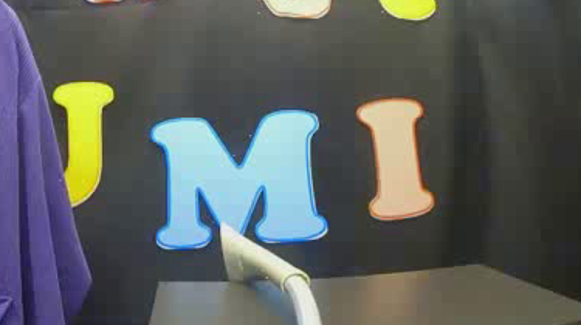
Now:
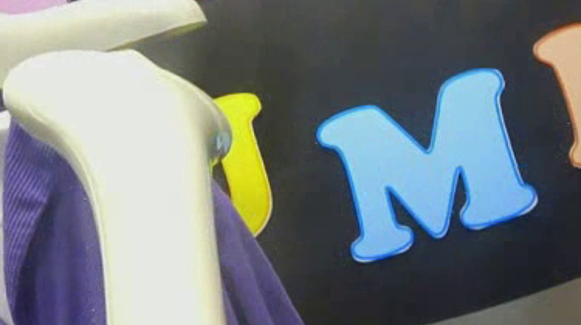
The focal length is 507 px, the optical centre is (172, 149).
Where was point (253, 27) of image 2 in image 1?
[128, 36]
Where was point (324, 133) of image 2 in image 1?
[157, 132]
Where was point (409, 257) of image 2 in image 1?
[204, 253]
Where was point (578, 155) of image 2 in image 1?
[378, 208]
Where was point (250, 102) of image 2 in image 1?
[105, 92]
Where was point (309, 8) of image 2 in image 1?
[176, 32]
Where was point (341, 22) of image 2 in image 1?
[195, 47]
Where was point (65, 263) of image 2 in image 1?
out of view
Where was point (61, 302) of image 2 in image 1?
out of view
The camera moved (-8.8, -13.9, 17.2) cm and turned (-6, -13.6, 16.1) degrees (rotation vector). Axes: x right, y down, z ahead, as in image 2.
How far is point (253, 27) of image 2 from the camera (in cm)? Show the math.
Match in image 1: (128, 36)
Lens distortion: too large to triangulate
Depth by eye ≈ 84.5 cm
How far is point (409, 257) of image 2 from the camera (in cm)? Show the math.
Match in image 1: (204, 253)
Lens distortion: too large to triangulate
Depth by eye ≈ 77.5 cm
